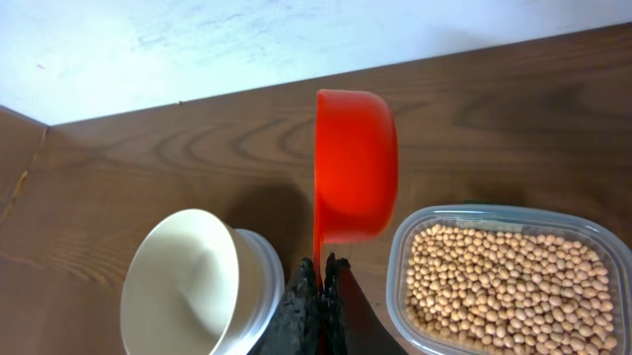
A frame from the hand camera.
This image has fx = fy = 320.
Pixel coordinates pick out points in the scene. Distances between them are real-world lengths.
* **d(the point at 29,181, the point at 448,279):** 40.0 inches
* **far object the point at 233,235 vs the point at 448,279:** the point at 233,235
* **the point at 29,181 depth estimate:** 32.4 inches
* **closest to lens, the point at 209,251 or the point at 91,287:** the point at 209,251
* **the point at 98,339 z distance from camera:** 19.8 inches
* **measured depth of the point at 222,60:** 19.1 inches
